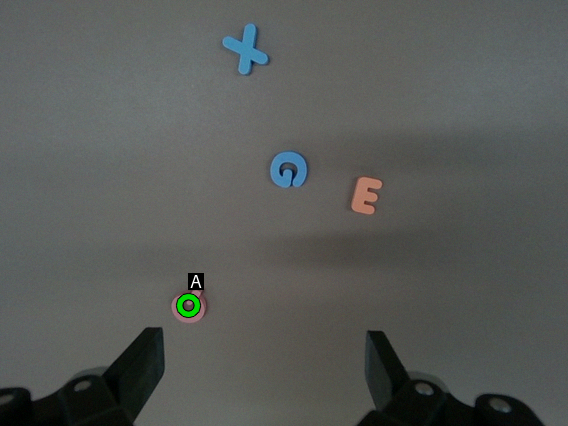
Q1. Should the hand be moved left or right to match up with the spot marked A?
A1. left

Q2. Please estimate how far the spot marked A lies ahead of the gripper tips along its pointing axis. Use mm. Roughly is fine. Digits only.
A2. 176

